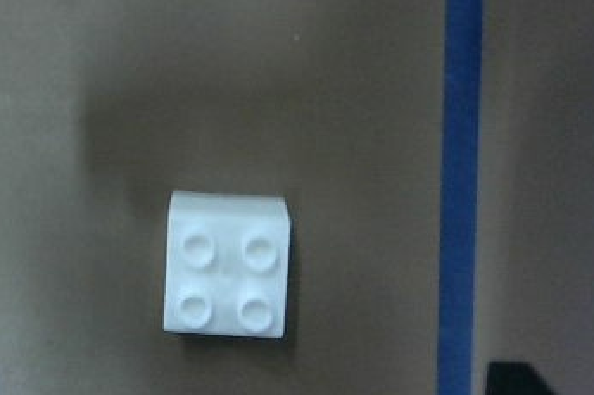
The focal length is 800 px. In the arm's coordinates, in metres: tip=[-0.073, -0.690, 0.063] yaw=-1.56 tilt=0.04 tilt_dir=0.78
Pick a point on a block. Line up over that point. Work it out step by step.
Block: pixel (225, 240)
Where the gripper would land: (236, 284)
Gap right in the picture: about -0.003 m
Gap up in the picture: about 0.012 m
Picture right, in the arm's axes = (cos(yaw), sin(yaw)) = (cos(-1.56), sin(-1.56)) = (0.011, -1.000)
Picture up, in the arm's axes = (-sin(yaw), cos(yaw)) = (1.000, 0.011)
Move = gap right * picture right + gap up * picture up = -0.003 * (0.011, -1.000) + 0.012 * (1.000, 0.011) = (0.012, 0.003) m
Goal = tip + move = (-0.073, -0.690) + (0.012, 0.003) = (-0.061, -0.687) m
Length of the move = sqrt(0.012^2 + 0.003^2) = 0.012 m
Lined up before the move (within 0.02 m)? 0.012 < 0.02, so yes
